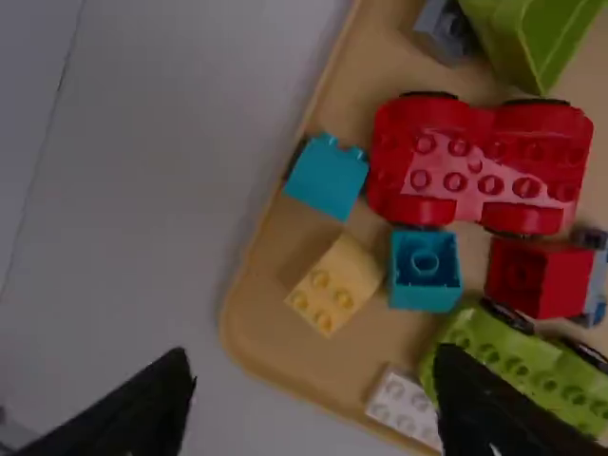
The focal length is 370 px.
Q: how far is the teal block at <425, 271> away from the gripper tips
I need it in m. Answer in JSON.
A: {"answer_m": 0.104}
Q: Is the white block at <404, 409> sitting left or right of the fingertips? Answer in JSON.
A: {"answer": "right"}
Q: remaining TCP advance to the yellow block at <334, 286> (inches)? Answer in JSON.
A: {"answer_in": 3.6}
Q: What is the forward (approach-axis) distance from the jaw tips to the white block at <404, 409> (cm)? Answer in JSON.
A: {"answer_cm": 7.7}
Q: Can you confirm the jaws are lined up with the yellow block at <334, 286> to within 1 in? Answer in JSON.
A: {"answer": false}
